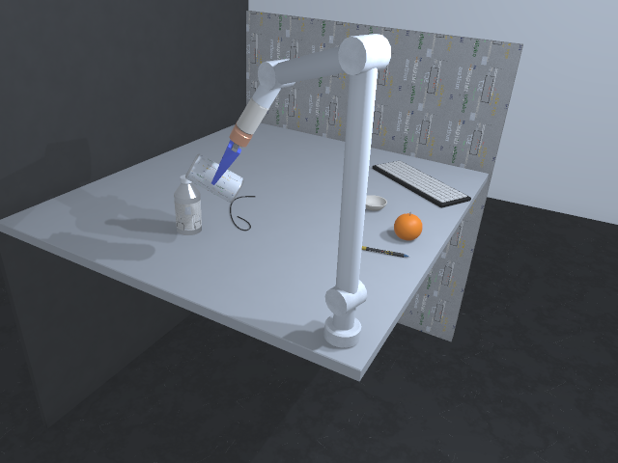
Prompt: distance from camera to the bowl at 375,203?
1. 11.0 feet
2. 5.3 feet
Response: 2

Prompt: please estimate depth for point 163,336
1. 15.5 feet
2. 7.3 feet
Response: 2

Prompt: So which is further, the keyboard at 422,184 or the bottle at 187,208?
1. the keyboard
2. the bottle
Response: 1

